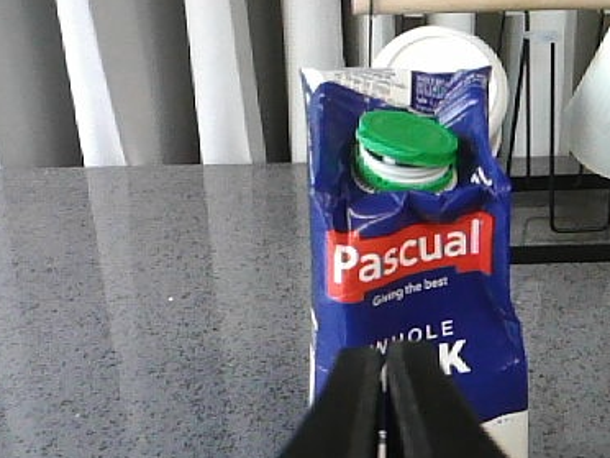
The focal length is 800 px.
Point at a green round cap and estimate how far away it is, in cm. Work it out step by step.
Location: (397, 135)
Edge pixels: (358, 125), (456, 151)
Apparent size = √((456 − 358)² + (151 − 125)²) = 101 px
Physical size ≈ 2.9 cm
Depth = focal length × physical size / apparent size = 800 × 2.9 / 101 = 23.0 cm
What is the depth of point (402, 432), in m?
0.090
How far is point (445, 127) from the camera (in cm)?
25.8
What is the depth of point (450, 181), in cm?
23.4
